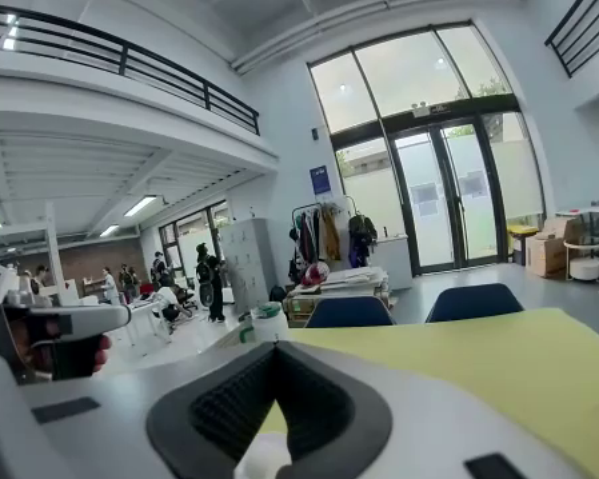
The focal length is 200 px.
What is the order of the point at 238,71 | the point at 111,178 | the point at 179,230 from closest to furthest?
the point at 111,178 → the point at 238,71 → the point at 179,230

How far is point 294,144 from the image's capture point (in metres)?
3.459

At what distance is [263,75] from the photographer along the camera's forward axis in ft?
11.511

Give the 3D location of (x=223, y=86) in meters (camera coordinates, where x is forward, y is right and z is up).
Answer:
(3.018, -1.318, 2.812)

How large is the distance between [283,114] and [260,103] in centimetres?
62.0

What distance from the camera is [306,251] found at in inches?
118.24

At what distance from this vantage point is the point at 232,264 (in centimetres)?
371.7

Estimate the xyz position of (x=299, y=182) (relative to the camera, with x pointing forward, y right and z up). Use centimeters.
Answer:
(348.4, 0.7, 100.9)

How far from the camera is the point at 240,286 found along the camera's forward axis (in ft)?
12.108

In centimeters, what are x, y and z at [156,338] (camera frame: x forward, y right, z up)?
(302.1, -267.7, -187.1)

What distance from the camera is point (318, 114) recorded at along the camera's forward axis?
3.246 meters

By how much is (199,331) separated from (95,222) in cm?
351.4

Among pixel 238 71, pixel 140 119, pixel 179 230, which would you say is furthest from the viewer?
pixel 179 230

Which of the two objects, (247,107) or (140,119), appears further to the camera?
(247,107)

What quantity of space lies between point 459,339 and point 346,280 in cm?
177.0

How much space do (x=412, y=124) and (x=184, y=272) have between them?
6117mm

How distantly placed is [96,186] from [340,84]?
4.571 metres

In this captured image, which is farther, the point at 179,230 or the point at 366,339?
the point at 179,230

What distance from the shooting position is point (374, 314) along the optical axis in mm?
783

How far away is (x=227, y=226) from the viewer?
368.7 centimetres

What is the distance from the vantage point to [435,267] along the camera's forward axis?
3009 millimetres

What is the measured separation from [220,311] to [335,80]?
15.857 ft

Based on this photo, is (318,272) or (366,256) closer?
(318,272)
